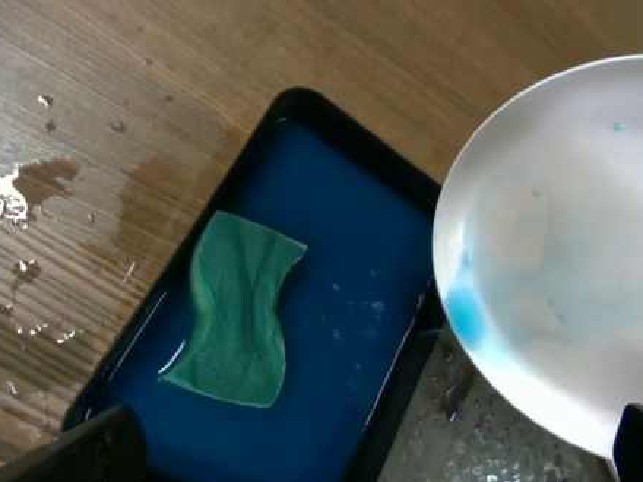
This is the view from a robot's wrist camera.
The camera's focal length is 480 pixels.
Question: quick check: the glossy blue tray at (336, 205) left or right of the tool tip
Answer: left

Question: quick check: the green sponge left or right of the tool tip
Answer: left

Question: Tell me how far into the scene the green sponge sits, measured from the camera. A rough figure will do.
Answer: approximately 12 inches

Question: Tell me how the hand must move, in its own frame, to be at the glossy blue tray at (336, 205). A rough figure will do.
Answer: left 1 inch, down 2 inches and forward 11 inches

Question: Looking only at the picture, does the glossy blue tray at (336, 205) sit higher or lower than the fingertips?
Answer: higher

